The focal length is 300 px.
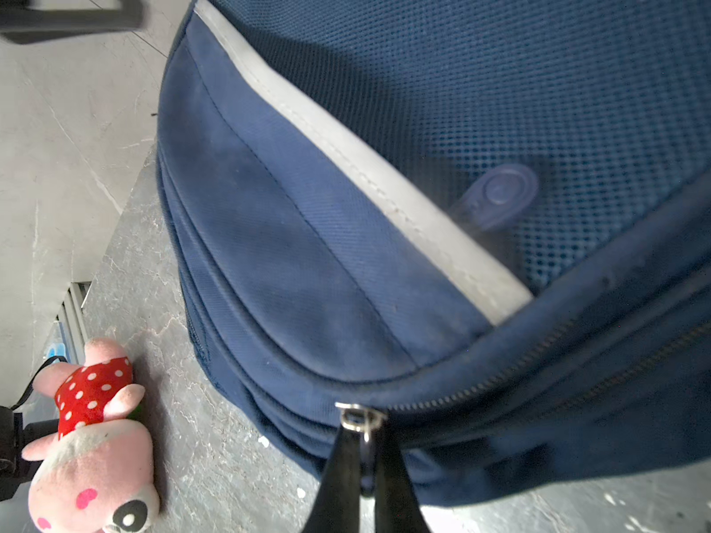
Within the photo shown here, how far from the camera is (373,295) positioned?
0.078 metres

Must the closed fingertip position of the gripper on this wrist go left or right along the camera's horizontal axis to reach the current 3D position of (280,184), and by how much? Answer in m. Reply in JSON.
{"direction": "left", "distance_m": 0.029}

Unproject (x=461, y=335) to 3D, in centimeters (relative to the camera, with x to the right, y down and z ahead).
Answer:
(2.4, 1.4, 6.6)

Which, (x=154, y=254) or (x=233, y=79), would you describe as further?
(x=154, y=254)

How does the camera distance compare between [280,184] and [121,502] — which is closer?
[280,184]

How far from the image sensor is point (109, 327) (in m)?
0.477

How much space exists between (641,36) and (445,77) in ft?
0.137

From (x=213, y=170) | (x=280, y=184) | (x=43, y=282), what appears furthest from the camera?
(x=43, y=282)

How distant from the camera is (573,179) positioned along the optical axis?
0.198ft

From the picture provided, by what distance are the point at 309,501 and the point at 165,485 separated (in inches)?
7.91

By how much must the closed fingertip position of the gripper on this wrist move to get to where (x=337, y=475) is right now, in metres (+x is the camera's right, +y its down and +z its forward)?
(-0.007, -0.004, -0.024)

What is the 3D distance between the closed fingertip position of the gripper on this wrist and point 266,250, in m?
0.064

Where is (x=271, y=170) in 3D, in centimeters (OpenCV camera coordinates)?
(-2.9, -3.2, 10.7)

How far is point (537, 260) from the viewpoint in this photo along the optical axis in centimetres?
6.0

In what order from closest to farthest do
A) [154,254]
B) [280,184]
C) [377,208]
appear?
1. [377,208]
2. [280,184]
3. [154,254]

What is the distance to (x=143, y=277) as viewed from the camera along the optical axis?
445 millimetres

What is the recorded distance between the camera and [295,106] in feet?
0.335

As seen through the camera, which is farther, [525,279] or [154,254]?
[154,254]

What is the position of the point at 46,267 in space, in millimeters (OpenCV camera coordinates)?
(-569, 1, 576)

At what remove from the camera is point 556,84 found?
67 mm

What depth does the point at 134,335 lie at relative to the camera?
1.400 ft

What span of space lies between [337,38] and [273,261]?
0.261ft

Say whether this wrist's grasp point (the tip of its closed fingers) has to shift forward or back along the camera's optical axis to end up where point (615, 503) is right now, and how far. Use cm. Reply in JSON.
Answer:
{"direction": "forward", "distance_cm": 4.0}

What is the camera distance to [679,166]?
0.053 m

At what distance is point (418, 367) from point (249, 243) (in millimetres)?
69

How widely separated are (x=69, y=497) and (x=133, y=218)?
361mm
